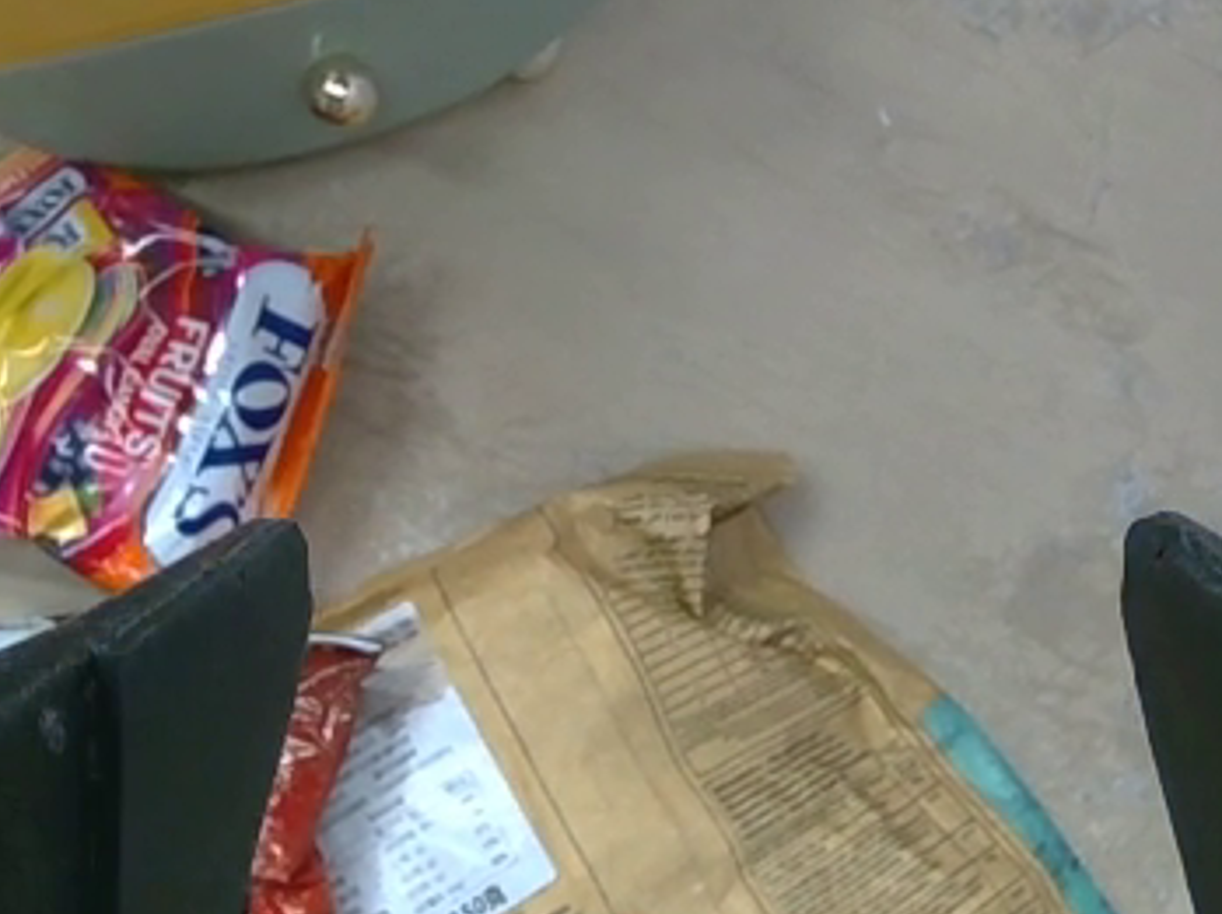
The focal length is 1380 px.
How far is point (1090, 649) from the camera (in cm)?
45.4
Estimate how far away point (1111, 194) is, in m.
0.537
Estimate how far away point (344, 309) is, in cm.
42.5
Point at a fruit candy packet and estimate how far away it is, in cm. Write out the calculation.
Location: (64, 369)
Opposite edges: (15, 538), (112, 173)
Apparent size = √((112 - 15)² + (538 - 173)²) = 378 px
True size ≈ 11.4 cm
Distance = focal length · true size / apparent size = 1380 · 11.4 / 378 = 41.6 cm
